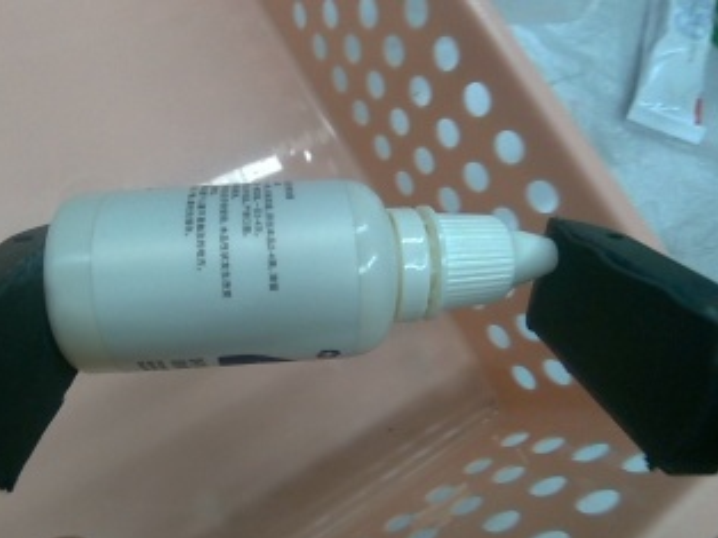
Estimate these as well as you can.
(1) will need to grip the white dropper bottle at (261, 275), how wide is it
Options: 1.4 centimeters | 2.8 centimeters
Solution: 2.8 centimeters
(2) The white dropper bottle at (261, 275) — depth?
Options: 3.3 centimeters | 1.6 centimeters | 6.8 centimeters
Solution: 6.8 centimeters
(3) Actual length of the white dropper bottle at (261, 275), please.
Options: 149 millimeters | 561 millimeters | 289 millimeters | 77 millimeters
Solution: 77 millimeters
